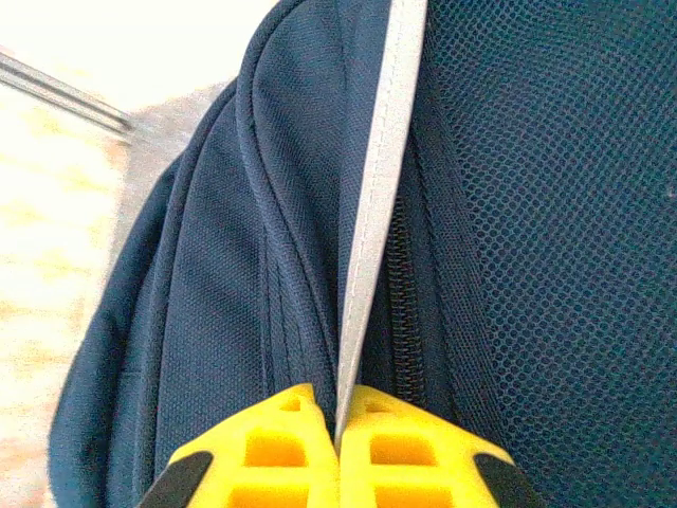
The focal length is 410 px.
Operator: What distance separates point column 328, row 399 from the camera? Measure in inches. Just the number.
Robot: 3.2
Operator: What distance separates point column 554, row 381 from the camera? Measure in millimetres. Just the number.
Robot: 93
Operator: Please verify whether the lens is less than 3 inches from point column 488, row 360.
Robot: no
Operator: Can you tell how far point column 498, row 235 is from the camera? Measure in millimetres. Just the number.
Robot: 106
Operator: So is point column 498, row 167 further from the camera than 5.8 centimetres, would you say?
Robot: yes
